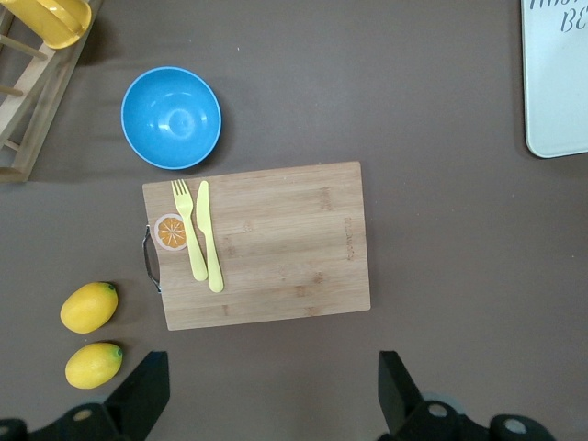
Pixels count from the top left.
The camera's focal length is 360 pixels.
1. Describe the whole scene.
A grey surface is seen from above, with a wooden board in the middle holding a pale yellow fork and knife. Around it are a bowl, two yellow fruits, part of a wooden rack with a mug, and a pale item with lettering at the upper right. Dark gripper parts show along the bottom edge.
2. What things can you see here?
Bowl, cutting board, fork, knife, lemons, citrus slice, yellow mug, wooden rack, pale tray-like item, gripper
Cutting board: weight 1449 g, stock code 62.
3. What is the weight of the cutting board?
The cutting board weighs 1449 g.
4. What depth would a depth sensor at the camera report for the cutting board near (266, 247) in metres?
0.551 m
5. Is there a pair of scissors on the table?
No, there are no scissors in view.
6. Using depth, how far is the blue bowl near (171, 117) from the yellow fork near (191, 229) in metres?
0.167 m
